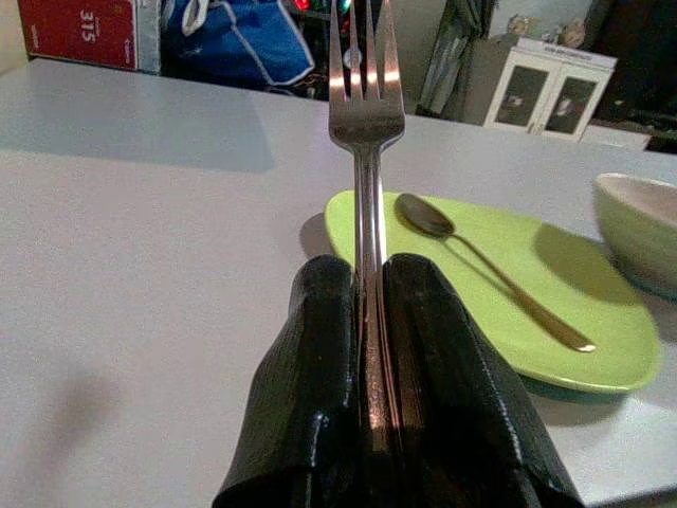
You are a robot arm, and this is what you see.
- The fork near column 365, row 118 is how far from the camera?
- 13.3 centimeters
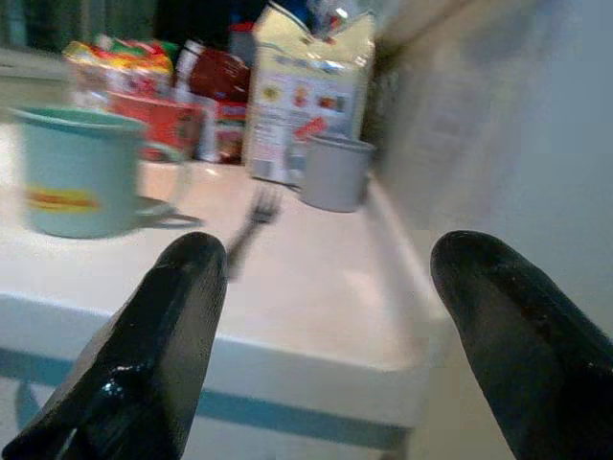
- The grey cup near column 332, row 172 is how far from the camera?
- 45.2 centimeters
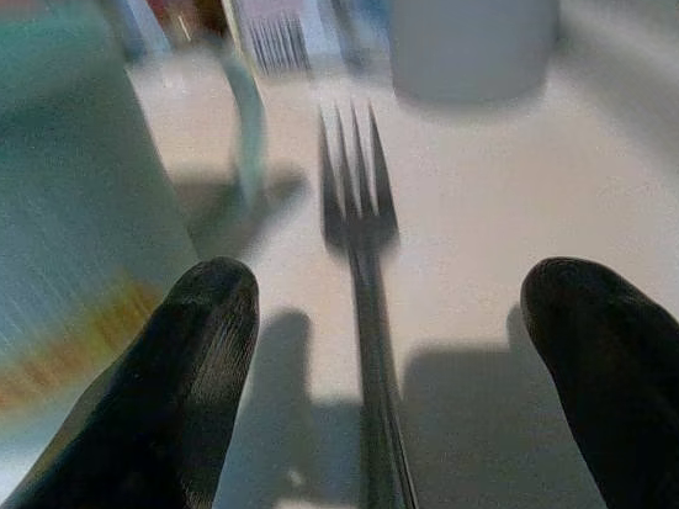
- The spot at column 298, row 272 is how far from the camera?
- 16.3 centimeters
